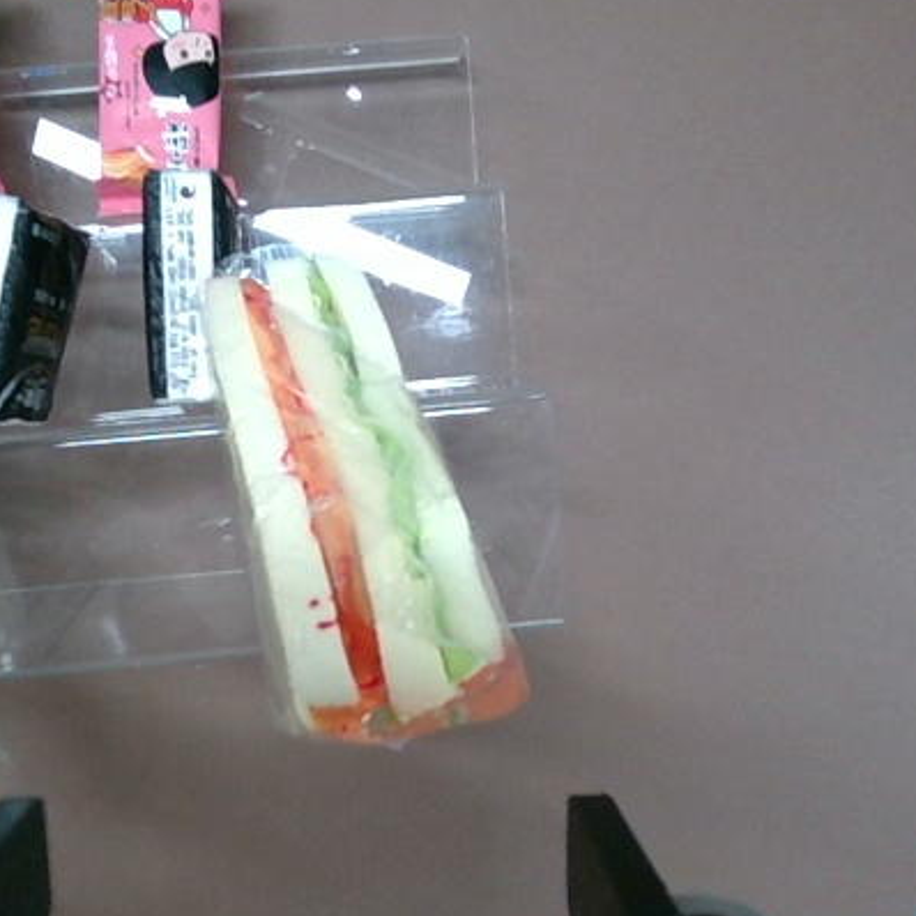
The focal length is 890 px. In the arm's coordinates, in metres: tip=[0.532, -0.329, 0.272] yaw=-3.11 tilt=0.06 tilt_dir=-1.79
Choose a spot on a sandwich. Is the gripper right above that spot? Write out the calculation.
Sandwich: at (390, 643)
Where the gripper would land: (347, 567)
Gap right in the image ≈ 0.015 m
Gap up in the image ≈ 0.021 m (measured in the arm's xy plane; from this camera angle, the point appears below the landing spot)
Image right, in the arm's axes = (cos(yaw), sin(yaw)) = (cos(-3.11), sin(-3.11)) = (-1.000, -0.032)
Image up, in the arm's axes = (-sin(yaw), cos(yaw)) = (0.032, -1.000)
Move = gap right × image right + gap up × image up = 0.015 × (-1.000, -0.032) + 0.021 × (0.032, -1.000) = (-0.014, -0.021) m
New position = tip + move = (0.532, -0.329) + (-0.014, -0.021) = (0.518, -0.350) m
Length of the move = √((-0.014)² + (-0.021)²) = 0.025 m
Lined up (within 0.02 m)? 0.025 ≥ 0.02, so no
